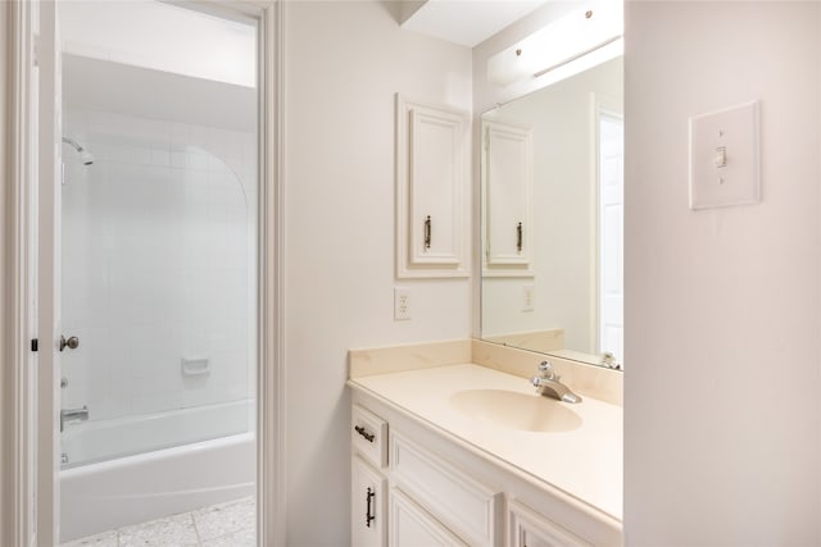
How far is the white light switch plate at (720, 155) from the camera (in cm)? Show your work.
Edges: (726, 108), (726, 207)
Real span ~ 10.5 cm
Span in the image = 207 - 108 = 99 px
Focal length ~ 450 px
Distance from the camera = focal length * real span / span in the image = 450 * 10.5 / 99 = 47.7 cm
